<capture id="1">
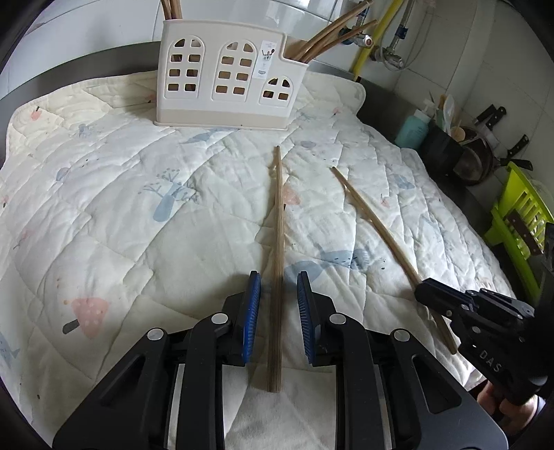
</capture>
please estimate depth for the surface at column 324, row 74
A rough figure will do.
36cm
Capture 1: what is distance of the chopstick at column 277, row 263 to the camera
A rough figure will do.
14cm
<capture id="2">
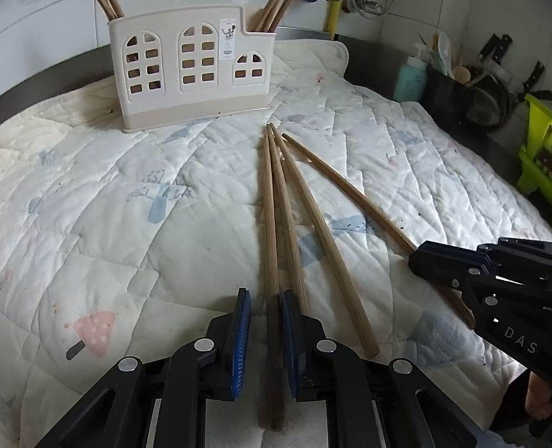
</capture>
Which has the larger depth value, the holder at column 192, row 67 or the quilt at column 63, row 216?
The holder
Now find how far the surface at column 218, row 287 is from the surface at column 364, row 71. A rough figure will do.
64cm
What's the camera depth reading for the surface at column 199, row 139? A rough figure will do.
23cm
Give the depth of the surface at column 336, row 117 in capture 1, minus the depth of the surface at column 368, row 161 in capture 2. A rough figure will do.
19cm
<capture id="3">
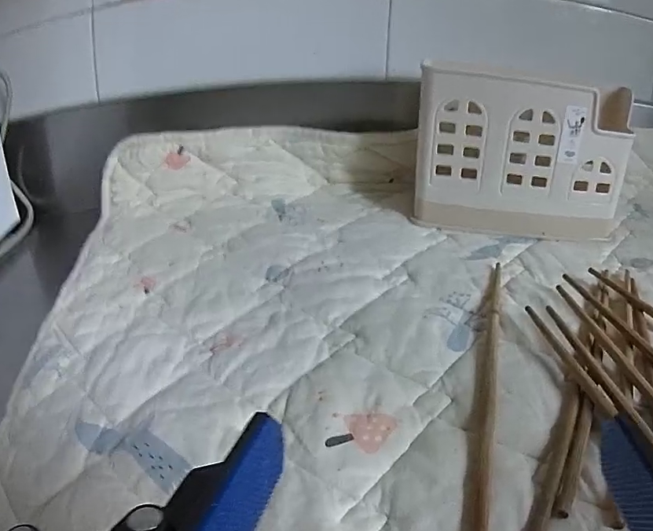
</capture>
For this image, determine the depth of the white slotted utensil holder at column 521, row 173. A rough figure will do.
38cm
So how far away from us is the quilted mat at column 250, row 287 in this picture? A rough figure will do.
35cm
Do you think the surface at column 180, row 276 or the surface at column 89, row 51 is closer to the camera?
The surface at column 180, row 276
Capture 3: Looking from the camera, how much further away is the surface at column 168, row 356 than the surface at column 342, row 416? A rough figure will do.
5cm
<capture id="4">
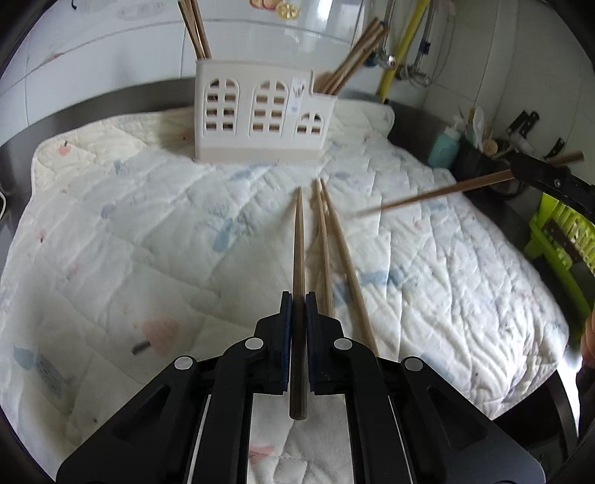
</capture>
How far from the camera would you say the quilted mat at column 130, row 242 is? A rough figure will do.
16cm
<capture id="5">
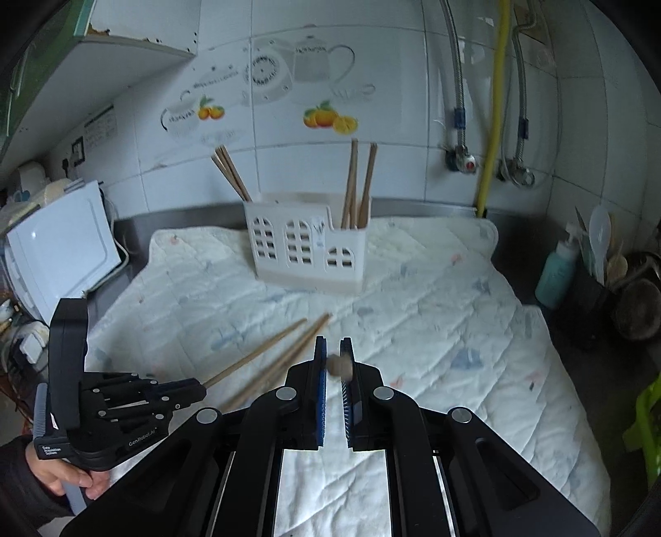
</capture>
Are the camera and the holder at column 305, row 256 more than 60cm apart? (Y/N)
N
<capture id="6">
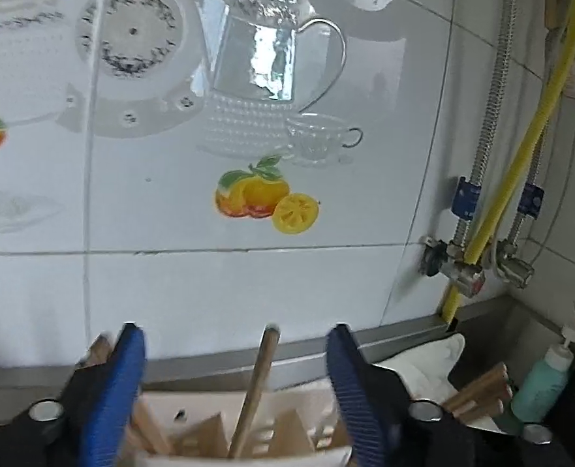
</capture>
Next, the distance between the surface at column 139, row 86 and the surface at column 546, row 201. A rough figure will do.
63cm
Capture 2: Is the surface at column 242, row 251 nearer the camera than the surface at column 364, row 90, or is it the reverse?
The surface at column 242, row 251
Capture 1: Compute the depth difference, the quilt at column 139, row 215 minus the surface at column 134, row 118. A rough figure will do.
-9cm
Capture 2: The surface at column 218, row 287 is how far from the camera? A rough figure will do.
13cm
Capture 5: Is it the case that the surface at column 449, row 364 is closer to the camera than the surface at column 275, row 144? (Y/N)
Y
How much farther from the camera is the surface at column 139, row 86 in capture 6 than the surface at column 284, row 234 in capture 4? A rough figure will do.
4cm
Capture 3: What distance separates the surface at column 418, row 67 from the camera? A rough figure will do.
48cm
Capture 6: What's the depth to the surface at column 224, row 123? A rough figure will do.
29cm
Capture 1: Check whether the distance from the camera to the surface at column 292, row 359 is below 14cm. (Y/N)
Y
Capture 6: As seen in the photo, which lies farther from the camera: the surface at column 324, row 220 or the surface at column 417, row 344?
The surface at column 417, row 344
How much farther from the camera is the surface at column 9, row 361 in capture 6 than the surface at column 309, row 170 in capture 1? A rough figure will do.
4cm
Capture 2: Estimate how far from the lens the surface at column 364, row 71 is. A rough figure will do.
53cm
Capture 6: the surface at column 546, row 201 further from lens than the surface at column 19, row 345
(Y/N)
Y
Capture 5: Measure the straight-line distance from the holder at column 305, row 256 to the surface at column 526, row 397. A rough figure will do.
36cm
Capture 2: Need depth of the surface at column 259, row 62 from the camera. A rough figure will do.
26cm
